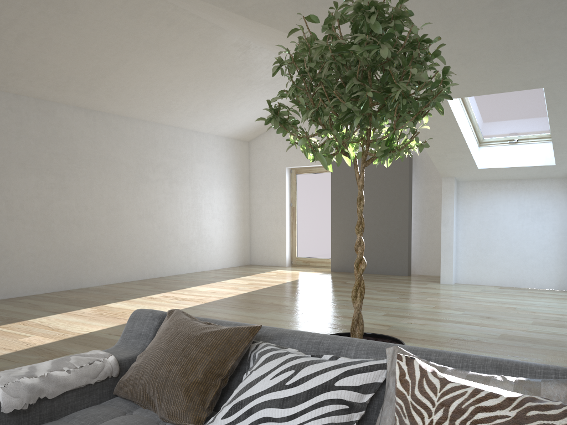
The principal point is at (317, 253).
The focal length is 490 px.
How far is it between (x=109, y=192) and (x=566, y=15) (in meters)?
6.75

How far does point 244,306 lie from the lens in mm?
6063

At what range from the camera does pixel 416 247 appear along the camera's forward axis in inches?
363

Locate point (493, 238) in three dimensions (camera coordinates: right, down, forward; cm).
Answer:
(276, -24, 770)

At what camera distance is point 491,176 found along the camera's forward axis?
24.7ft

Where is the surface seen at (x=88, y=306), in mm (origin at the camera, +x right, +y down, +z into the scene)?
(-2816, 660, 6051)

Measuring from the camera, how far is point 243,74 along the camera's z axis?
812 centimetres

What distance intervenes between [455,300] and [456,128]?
2.25 meters

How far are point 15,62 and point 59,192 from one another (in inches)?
73.9

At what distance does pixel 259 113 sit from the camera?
9.77m

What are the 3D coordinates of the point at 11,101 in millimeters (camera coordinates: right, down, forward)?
(-4128, -2047, 6626)

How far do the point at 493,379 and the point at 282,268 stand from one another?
9137mm

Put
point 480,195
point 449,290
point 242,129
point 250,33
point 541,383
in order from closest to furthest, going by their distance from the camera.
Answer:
1. point 541,383
2. point 250,33
3. point 449,290
4. point 480,195
5. point 242,129

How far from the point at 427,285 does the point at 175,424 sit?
21.6ft

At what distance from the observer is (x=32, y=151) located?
689 centimetres

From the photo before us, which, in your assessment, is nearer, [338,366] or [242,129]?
[338,366]

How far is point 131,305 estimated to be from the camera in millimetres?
6118

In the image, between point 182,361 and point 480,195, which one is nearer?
point 182,361

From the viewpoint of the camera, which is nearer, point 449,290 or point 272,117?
point 272,117

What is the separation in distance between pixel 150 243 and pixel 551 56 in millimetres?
6791

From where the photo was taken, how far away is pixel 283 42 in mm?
6057

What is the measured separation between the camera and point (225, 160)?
10.4 m

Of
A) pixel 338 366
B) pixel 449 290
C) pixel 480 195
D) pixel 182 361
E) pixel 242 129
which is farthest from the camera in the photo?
pixel 242 129
